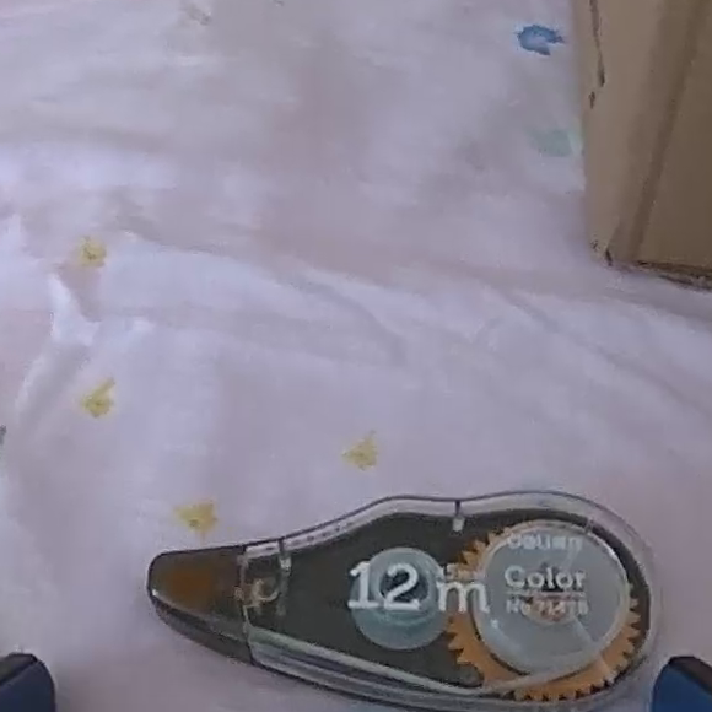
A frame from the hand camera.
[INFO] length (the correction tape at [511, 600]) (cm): 9
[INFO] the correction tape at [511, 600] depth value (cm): 15
